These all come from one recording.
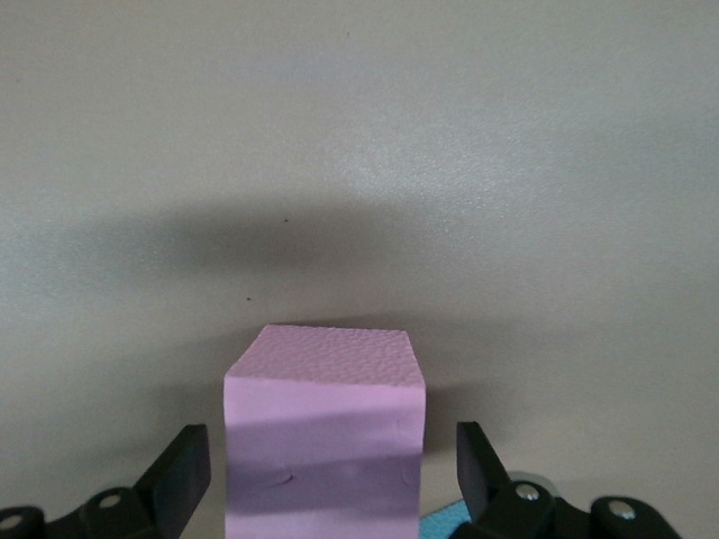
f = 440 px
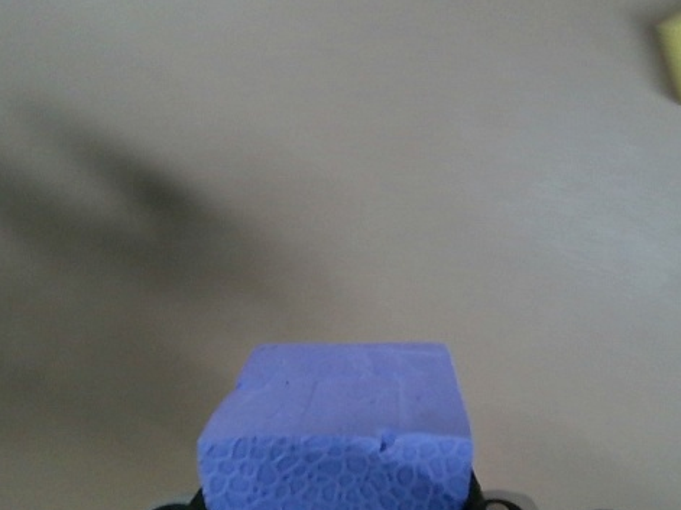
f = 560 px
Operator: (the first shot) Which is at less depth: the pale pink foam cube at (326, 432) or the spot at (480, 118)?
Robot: The pale pink foam cube at (326, 432).
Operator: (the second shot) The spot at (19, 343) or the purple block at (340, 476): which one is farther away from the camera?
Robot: The spot at (19, 343).
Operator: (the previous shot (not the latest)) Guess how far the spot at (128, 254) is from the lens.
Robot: ~18.0 centimetres.
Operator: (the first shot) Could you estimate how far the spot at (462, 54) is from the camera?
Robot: ~17.0 centimetres.
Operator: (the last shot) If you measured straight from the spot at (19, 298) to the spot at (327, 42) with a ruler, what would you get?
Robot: ~30.7 centimetres.
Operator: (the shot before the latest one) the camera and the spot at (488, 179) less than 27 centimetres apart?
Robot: Yes.
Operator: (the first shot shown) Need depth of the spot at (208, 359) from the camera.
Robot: ~18.5 centimetres.
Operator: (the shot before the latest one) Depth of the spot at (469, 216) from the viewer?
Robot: ~17.8 centimetres.
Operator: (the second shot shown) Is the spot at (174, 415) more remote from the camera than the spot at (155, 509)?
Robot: Yes.
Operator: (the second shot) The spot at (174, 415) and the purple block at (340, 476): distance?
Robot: ~36.9 centimetres.
